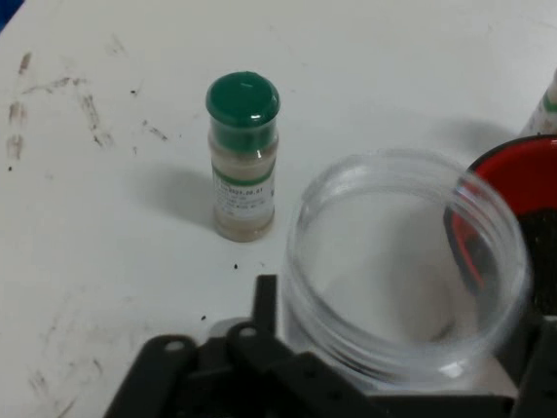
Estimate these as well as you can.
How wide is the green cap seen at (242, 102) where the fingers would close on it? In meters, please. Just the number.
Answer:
0.033
